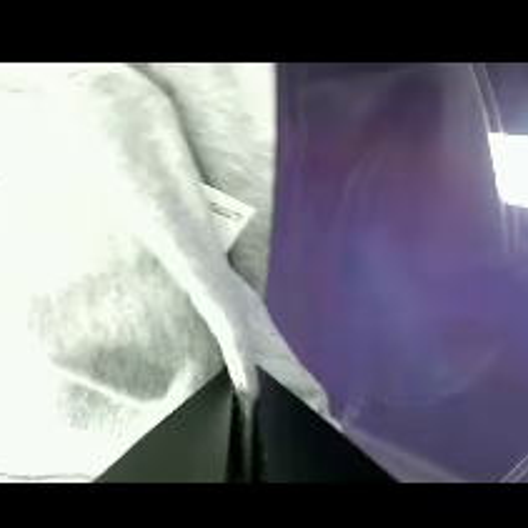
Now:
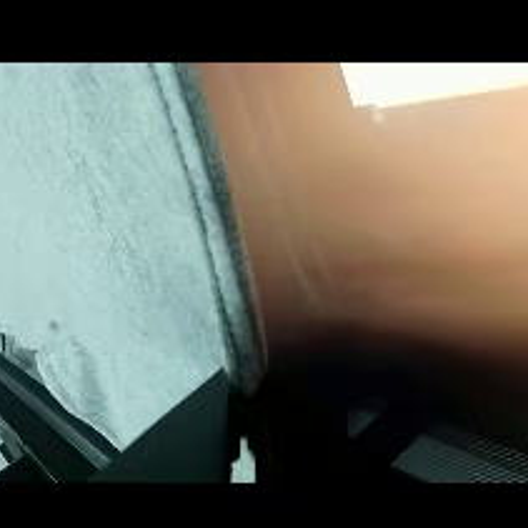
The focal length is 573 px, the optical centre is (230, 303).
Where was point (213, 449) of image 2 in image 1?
on the gripper
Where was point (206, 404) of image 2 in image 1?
on the gripper
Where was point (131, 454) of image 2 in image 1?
on the gripper
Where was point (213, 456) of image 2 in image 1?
on the gripper
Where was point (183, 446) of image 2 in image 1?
on the gripper
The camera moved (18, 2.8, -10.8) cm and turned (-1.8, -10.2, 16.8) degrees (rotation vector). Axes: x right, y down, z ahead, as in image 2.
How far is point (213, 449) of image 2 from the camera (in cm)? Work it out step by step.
In image 1: it moves with the camera, so can't triangulate
Depth by eye ≈ 11.2 cm
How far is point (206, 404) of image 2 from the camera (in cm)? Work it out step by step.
In image 1: it moves with the camera, so can't triangulate
Depth by eye ≈ 13.2 cm
